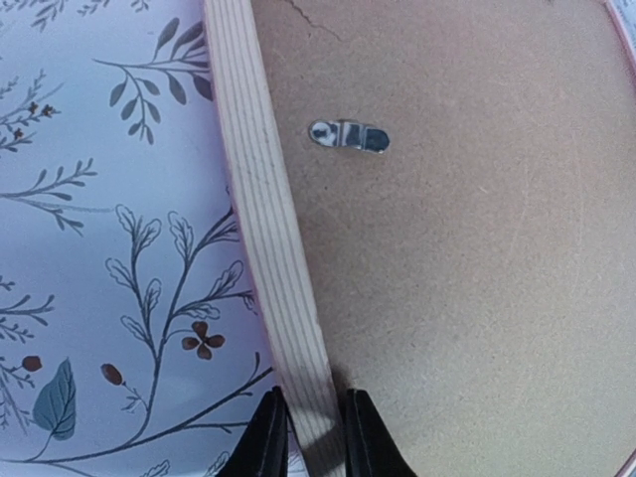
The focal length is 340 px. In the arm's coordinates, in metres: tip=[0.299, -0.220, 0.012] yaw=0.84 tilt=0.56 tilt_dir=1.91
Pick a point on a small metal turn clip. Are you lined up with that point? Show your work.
Small metal turn clip: pixel (328, 133)
Spot straight below the gripper: (316, 405)
Offset right in the picture ≈ 0.005 m
Offset up in the picture ≈ 0.083 m
Picture right, in the arm's axes = (cos(yaw), sin(yaw)) = (cos(0.84), sin(0.84)) = (0.667, 0.745)
Picture up, in the arm's axes = (-sin(yaw), cos(yaw)) = (-0.745, 0.667)
Move = offset right × picture right + offset up × picture up = 0.005 × (0.667, 0.745) + 0.083 × (-0.745, 0.667) = (-0.059, 0.059) m
New position = tip + move = (0.299, -0.220) + (-0.059, 0.059) = (0.240, -0.161) m
Distance to move = √((-0.059)² + 0.059²) = 0.083 m
Lined up (within 0.02 m)? 0.083 ≥ 0.02, so no
